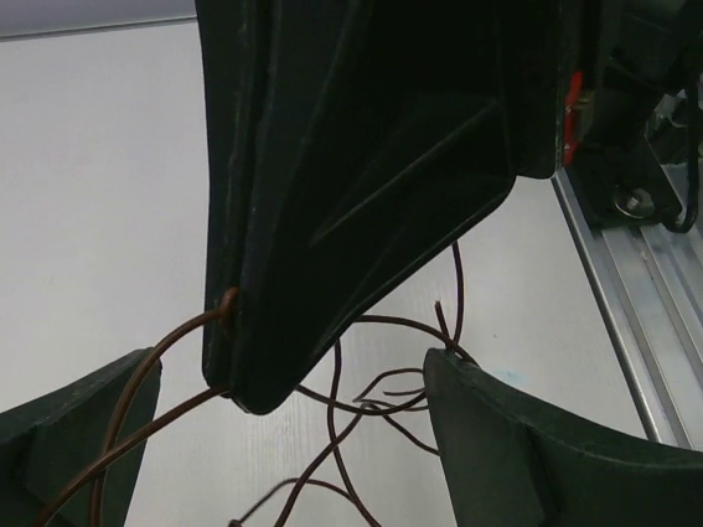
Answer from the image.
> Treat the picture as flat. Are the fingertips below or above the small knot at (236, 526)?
The fingertips appear above the small knot at (236, 526) in the picture.
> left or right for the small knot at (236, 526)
Left for the small knot at (236, 526).
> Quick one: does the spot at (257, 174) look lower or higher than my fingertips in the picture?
The spot at (257, 174) is higher in the picture.
